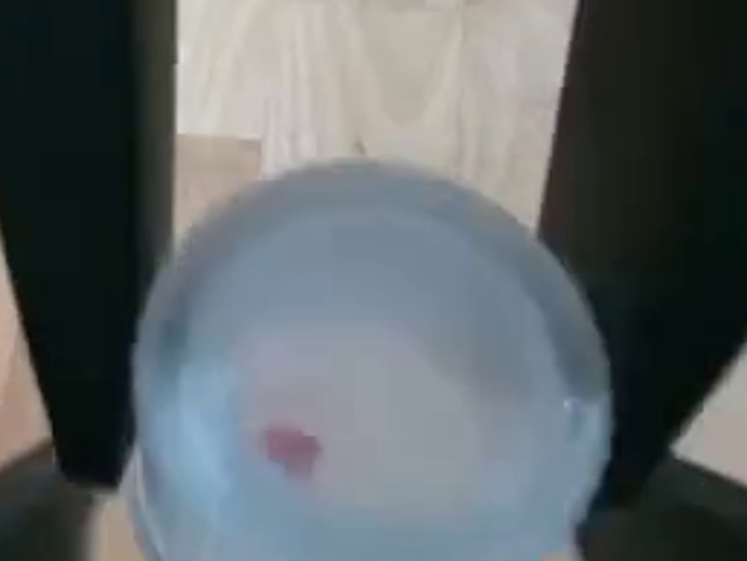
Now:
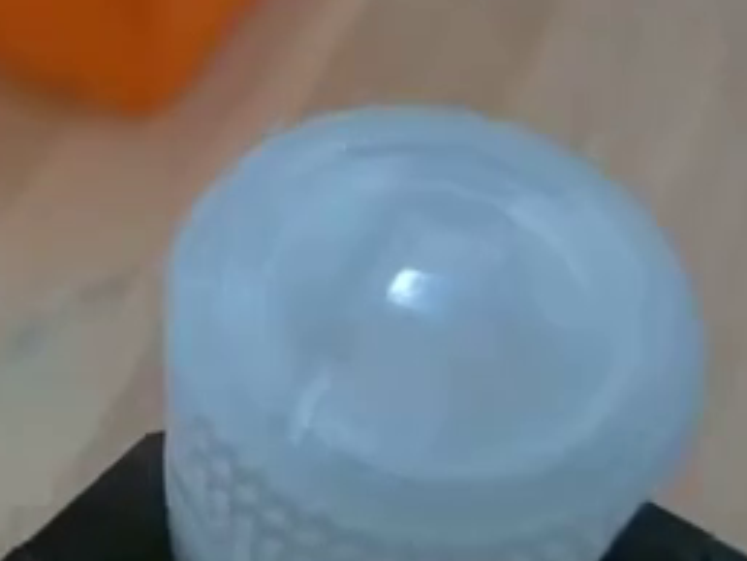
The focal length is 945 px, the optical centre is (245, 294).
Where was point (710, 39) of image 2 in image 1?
hidden
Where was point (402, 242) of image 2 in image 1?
moved
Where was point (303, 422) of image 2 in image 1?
moved
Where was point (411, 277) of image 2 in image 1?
moved
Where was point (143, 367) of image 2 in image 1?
out of view
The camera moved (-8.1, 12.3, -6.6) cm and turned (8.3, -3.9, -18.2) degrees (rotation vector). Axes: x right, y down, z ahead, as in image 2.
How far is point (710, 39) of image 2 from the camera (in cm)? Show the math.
Match in image 1: hidden, so can't triangulate
Depth by eye ≈ 26.1 cm
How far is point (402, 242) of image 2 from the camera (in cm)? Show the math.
Match in image 1: it moved, so can't triangulate
Depth by eye ≈ 6.5 cm
